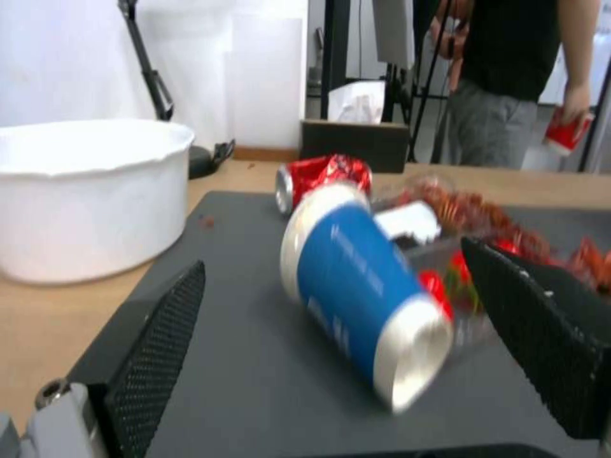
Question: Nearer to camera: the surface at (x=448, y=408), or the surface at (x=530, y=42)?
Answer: surface at (x=448, y=408)

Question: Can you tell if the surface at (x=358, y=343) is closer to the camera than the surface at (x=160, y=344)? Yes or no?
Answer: No.

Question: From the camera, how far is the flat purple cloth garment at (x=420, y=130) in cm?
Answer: Not in frame.

